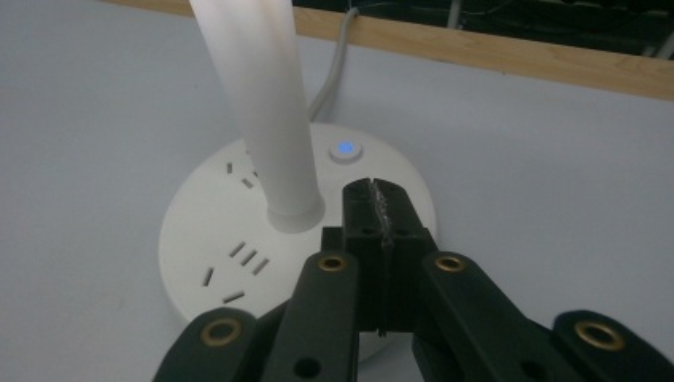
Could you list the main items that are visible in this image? The image shows a gripper, a round base with a column and a button, a cable, a light grey surface and a wood-toned strip.
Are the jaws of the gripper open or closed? Closed.
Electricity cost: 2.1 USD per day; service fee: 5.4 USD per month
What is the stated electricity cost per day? The stated electricity cost is 2.1 USD per day.
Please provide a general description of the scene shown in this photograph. A dark robotic gripper extends over a round white base with slots that resemble power outlets and an illuminated blue button. A white column rises from the base, and a pale cable runs behind it. The base rests on a light grey surface with a wood-toned strip along its far edge.
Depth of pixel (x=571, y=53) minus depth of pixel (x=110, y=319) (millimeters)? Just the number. 154
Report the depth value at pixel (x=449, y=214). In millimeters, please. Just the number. 177
